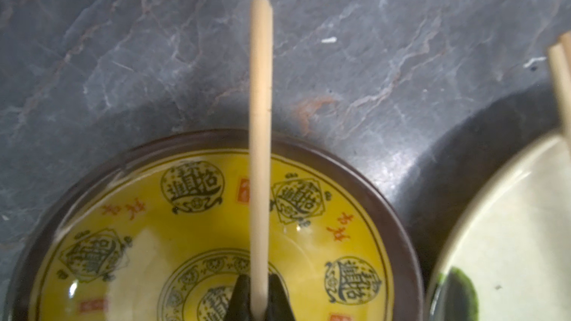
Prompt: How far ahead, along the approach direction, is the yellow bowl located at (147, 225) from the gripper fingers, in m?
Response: 0.008 meters

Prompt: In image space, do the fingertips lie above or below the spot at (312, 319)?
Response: Above

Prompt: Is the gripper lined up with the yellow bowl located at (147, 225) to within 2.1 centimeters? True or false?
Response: False

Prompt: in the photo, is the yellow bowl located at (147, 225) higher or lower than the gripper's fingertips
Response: Higher

